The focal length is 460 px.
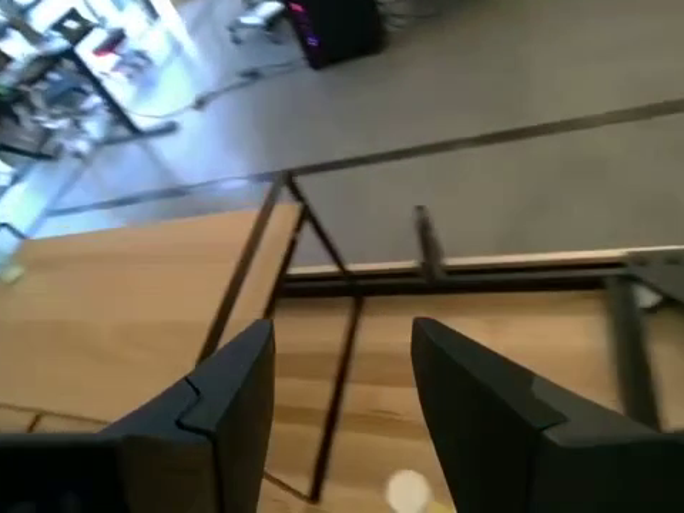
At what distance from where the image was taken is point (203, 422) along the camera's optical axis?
6.0cm

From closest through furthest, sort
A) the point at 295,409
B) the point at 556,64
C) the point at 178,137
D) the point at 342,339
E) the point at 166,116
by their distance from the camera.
1. the point at 295,409
2. the point at 342,339
3. the point at 556,64
4. the point at 178,137
5. the point at 166,116

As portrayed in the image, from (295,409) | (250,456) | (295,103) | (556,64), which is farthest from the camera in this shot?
(295,103)

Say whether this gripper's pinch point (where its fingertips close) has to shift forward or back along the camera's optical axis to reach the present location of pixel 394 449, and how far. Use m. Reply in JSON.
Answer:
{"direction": "forward", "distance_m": 0.270}

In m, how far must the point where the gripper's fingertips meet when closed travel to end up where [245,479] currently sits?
0.044

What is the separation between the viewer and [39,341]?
1.276ft

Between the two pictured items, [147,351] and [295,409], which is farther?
[295,409]

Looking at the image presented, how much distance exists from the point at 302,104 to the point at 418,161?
980 millimetres

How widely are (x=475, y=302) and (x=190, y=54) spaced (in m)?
4.152

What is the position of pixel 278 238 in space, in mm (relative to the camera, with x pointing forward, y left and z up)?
(367, 51, 14)

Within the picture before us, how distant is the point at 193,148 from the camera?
108.93 inches

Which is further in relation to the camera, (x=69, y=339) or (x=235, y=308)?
(x=69, y=339)

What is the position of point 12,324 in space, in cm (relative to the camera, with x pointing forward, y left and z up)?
(42.2, 32.0, -6.6)

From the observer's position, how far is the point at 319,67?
286.1cm

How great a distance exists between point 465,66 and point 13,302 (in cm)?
228.2

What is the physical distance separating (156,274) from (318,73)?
105.13 inches

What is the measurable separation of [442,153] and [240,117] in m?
1.428

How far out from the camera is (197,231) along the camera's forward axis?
1.356 feet

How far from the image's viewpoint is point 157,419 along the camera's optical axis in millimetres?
59

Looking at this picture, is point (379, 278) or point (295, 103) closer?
point (379, 278)

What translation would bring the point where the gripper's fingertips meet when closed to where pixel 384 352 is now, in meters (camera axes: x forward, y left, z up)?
(0.332, -0.037, -0.072)

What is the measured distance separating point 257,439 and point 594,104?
6.810 ft

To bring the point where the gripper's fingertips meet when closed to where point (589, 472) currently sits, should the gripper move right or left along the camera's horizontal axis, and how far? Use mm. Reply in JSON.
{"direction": "right", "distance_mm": 24}

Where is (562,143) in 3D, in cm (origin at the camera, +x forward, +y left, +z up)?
(174.1, -79.8, 41.3)

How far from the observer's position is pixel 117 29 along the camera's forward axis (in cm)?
379.9

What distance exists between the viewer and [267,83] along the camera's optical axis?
2.983m

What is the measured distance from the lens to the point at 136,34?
4023 mm
